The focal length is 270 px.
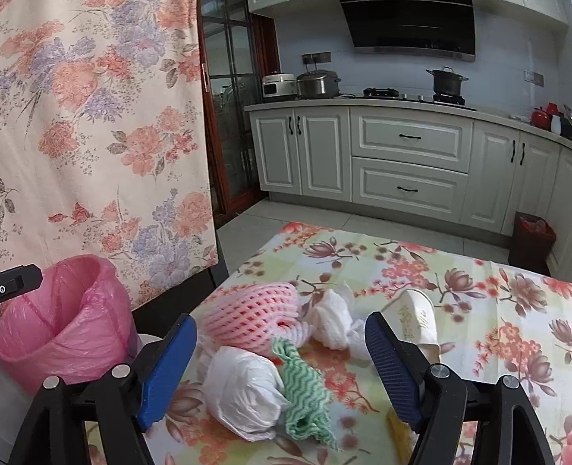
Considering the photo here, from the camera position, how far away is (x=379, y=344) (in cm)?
9.6

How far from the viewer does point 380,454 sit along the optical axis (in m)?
0.151

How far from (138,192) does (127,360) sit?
0.370 meters

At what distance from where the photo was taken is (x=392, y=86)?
1.658 metres

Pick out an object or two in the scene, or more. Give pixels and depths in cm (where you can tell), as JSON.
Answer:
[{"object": "green wavy cloth", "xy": [306, 396], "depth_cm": 18.6}, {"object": "foam fruit net", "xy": [253, 315]}, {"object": "white plastic bag", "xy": [245, 396], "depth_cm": 16.1}, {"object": "table", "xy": [496, 309], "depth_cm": 25.5}, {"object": "paper cup", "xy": [413, 315], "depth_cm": 22.9}]

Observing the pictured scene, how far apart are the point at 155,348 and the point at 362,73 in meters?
2.178

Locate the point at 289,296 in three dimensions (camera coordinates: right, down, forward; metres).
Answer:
(0.003, 0.062, 0.252)

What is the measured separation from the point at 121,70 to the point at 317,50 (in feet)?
6.332

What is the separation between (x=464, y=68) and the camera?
1283mm

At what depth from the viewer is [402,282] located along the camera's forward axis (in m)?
0.331

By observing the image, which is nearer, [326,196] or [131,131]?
[131,131]

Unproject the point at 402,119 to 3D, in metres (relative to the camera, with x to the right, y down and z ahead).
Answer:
(0.659, -0.650, 1.317)

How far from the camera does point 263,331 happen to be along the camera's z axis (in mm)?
219

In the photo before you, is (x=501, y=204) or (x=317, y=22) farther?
(x=317, y=22)

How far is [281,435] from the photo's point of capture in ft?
0.597

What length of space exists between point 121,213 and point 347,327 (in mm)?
500

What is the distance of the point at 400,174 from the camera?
1479mm

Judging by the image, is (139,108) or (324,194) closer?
(139,108)
